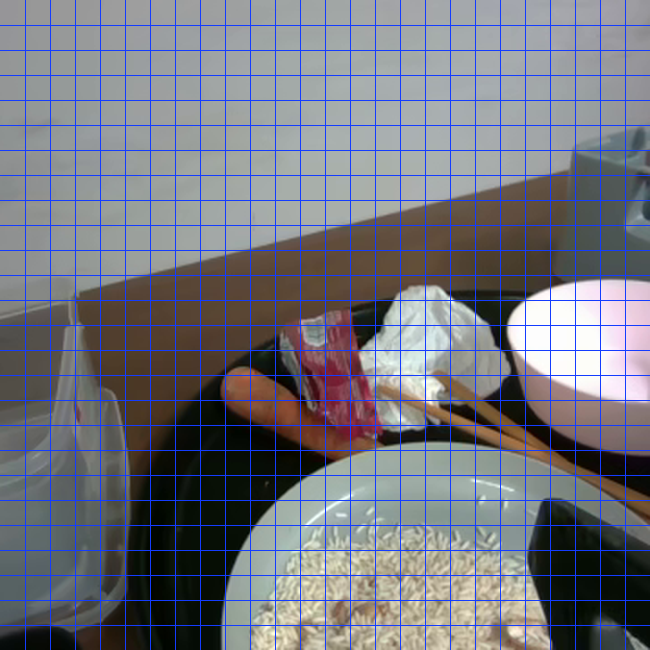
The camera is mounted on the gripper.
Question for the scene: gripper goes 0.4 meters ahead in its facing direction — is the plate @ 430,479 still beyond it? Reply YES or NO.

NO

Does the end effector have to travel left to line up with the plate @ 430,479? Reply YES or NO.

NO

